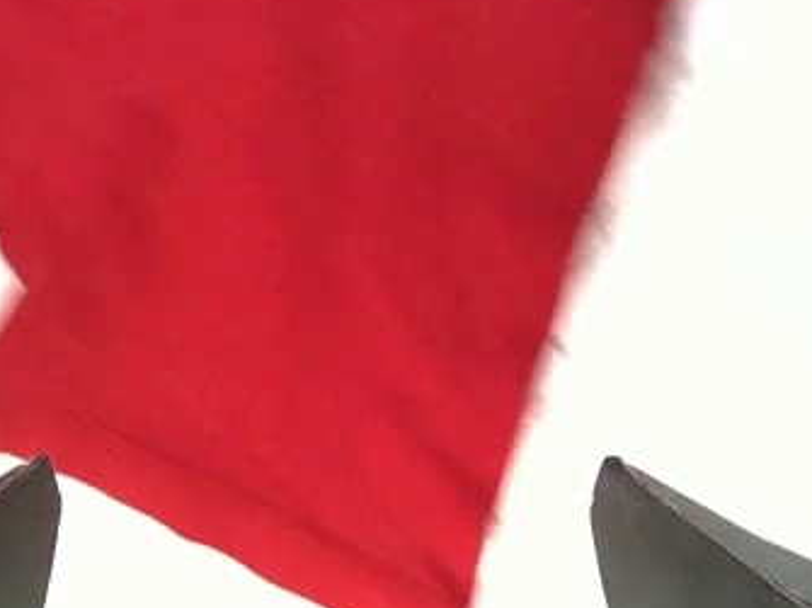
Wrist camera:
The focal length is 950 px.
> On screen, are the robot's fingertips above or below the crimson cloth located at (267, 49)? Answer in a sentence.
In the shot, the robot's fingertips are below the crimson cloth located at (267, 49).
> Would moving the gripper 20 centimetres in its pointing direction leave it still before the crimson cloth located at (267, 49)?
no
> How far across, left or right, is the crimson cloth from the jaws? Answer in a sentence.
The off-center distance of the crimson cloth from the gripper centerline is 1.5 centimetres to the left.
